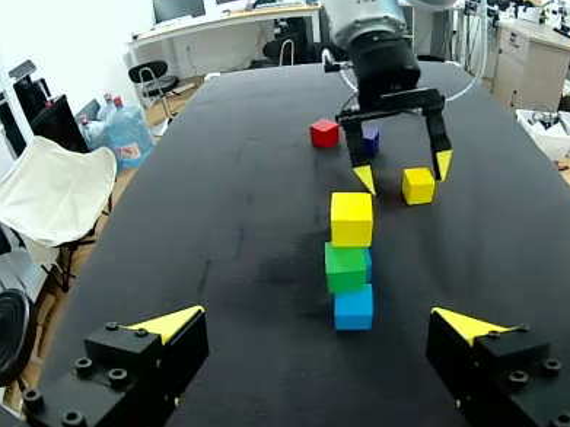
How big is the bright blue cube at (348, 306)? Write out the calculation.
True size ≈ 3.0 cm
Edge pixels: (334, 306), (372, 306)
Apparent size = 372 − 334 = 38 px
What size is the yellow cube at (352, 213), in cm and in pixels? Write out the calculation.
True size ≈ 4.2 cm
Edge pixels: (352, 193), (352, 247)
Apparent size = 247 − 193 = 54 px
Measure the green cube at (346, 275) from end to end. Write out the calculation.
True size ≈ 3.5 cm
Edge pixels: (346, 248), (346, 292)
Apparent size = 292 − 248 = 44 px
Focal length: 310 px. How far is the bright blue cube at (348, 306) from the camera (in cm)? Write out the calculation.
Depth = focal length × true size ÷ apparent size = 310 × 3.0 ÷ 38 = 24.5 cm
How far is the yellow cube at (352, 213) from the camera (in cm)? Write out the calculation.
Depth = focal length × true size ÷ apparent size = 310 × 4.2 ÷ 54 = 24.1 cm
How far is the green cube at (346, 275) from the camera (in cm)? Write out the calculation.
Depth = focal length × true size ÷ apparent size = 310 × 3.5 ÷ 44 = 24.7 cm
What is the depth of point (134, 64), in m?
2.398
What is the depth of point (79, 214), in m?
1.018
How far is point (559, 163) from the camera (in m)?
1.575
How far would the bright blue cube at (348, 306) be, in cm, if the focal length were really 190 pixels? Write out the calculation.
Depth = focal length × true size ÷ apparent size = 190 × 3.0 ÷ 38 = 15.0 cm
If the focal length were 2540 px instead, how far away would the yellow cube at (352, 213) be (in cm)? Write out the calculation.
Depth = focal length × true size ÷ apparent size = 2540 × 4.2 ÷ 54 = 197.6 cm
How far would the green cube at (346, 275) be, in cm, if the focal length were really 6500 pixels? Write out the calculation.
Depth = focal length × true size ÷ apparent size = 6500 × 3.5 ÷ 44 = 517.0 cm
